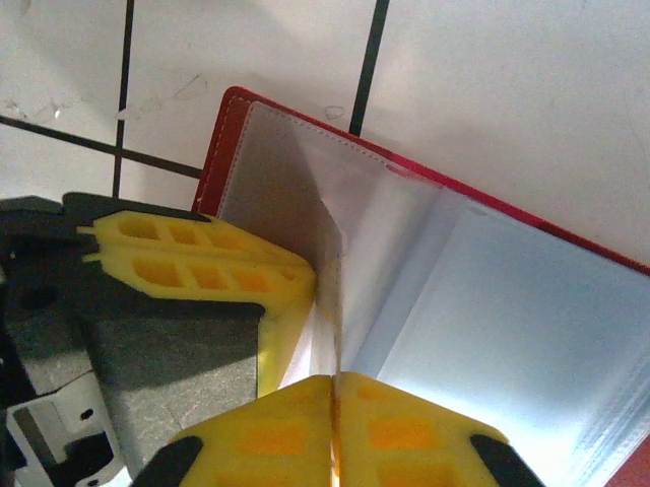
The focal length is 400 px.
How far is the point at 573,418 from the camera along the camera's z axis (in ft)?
0.338

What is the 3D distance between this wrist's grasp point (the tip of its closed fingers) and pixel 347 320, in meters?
0.033

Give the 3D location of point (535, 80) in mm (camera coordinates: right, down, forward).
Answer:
(54, -43, 102)

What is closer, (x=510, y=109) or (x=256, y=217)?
(x=510, y=109)

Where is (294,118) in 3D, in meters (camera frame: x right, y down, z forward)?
(-0.010, -0.042, 0.129)

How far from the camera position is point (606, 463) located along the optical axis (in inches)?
4.15

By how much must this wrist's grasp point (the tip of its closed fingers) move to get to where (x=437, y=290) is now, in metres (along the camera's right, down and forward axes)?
(0.029, -0.023, 0.017)

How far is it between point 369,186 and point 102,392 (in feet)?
0.286

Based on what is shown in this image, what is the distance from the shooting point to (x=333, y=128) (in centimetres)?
12.5

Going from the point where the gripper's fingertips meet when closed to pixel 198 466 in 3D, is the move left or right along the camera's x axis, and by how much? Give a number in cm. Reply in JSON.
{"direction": "left", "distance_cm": 2.0}

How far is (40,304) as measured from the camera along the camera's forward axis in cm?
7.4

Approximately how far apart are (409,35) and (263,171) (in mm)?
60

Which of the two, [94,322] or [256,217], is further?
[256,217]

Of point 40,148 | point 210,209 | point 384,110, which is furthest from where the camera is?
point 40,148

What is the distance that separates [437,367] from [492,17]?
0.095 meters

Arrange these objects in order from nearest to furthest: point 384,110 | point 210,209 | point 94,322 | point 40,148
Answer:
point 94,322, point 384,110, point 210,209, point 40,148

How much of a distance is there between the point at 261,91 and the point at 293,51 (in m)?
0.017

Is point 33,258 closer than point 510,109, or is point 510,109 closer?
point 33,258

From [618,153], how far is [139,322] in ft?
0.378

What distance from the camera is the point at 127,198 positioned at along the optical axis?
0.166m

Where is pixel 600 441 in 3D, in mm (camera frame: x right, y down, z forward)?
(72, 51, 104)

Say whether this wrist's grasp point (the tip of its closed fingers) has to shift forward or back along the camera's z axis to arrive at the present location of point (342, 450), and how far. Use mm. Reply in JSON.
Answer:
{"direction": "back", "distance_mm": 33}

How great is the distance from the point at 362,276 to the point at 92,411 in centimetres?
7.6

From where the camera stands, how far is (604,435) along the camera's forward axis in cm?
10.3

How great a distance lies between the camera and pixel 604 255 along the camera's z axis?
100 mm

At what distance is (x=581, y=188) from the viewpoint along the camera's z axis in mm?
101

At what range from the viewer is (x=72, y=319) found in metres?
0.073
